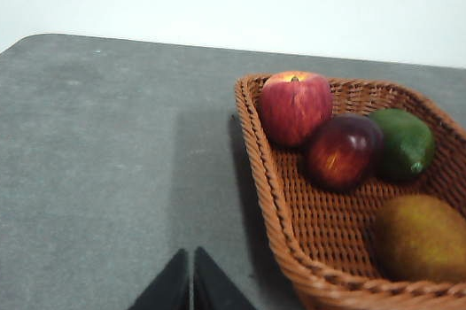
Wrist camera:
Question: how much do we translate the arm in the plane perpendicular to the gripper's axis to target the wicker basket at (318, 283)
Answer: 6.0 cm right and 5.2 cm down.

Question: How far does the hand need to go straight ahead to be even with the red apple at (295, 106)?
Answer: Around 25.1 cm.

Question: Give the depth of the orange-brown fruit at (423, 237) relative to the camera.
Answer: Around 24.1 cm.

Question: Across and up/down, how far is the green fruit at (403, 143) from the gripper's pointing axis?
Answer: 17.6 cm right and 3.2 cm down.

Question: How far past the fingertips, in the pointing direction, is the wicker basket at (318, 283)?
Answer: Around 5.8 cm.

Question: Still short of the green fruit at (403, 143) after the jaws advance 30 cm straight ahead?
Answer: No.

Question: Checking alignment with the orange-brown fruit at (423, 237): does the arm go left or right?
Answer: Right.

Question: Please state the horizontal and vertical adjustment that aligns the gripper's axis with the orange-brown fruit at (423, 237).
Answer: 13.7 cm right and 5.5 cm down.

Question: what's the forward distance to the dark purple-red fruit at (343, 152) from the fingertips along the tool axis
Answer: Around 19.6 cm.

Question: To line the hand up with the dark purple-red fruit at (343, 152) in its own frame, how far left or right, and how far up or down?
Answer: 11.8 cm right and 3.3 cm down.

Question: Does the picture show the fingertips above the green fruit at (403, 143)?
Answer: No.

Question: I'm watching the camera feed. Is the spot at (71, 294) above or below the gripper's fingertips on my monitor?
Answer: Below.

